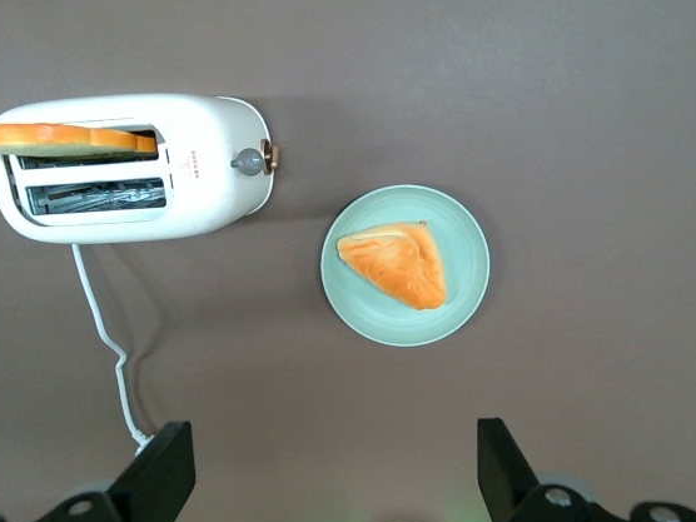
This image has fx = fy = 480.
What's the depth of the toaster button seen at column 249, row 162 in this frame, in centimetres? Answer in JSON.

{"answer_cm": 42.3}

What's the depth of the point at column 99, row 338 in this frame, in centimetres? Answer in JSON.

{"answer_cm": 65.1}

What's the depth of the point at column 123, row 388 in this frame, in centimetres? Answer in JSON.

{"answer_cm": 65.7}

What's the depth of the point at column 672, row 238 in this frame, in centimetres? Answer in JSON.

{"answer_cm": 54.7}

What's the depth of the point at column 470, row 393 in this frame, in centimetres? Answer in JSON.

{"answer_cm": 62.1}

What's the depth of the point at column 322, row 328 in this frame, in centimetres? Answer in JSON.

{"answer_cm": 61.7}

